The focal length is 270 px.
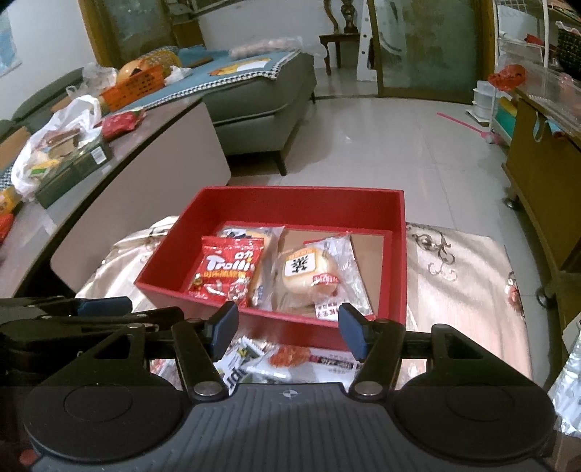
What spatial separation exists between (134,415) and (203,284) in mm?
260

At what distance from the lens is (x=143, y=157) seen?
1.597 ft

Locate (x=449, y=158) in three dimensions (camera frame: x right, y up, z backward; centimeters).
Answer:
(64.1, 35.5, -91.5)

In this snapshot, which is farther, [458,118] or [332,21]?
[332,21]

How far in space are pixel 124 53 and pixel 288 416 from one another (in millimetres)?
2713

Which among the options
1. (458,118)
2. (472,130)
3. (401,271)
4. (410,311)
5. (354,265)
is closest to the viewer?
(401,271)

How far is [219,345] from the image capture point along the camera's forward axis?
0.102 meters

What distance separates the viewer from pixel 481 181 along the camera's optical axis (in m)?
0.790

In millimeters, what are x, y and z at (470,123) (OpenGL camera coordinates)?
(972, 665, -1110)

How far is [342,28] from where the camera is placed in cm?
203.9

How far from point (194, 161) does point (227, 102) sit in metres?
0.254

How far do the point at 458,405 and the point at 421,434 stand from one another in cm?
1.3

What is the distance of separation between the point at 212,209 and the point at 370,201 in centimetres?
23.5

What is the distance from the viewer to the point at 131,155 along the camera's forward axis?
1.500ft

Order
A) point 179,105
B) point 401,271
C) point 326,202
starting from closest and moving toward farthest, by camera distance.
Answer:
1. point 401,271
2. point 326,202
3. point 179,105

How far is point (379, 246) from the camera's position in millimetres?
340

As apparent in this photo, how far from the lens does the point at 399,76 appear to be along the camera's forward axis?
1389 mm

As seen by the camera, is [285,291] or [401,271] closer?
[401,271]

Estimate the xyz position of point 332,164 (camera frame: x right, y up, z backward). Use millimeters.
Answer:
(164, 316, -1003)

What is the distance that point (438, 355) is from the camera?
0.212ft

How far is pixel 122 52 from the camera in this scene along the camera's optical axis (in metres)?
1.572

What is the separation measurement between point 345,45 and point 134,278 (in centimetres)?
276.2
